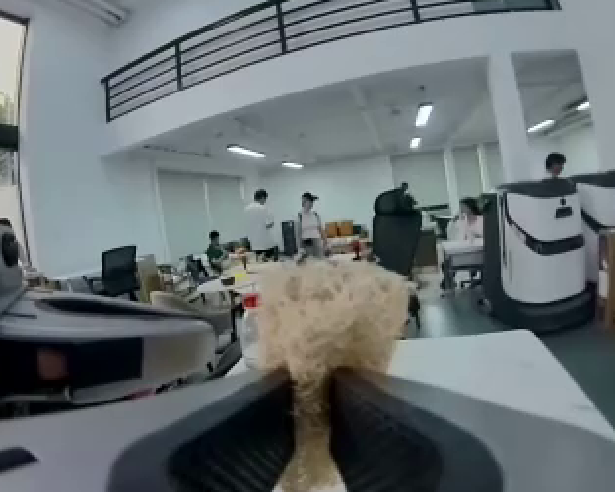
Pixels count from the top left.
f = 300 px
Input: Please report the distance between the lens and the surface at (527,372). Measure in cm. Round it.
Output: I'd estimate 46 centimetres.
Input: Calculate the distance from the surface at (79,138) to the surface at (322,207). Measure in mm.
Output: Roughly 4181 millimetres.
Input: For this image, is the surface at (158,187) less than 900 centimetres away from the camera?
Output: yes
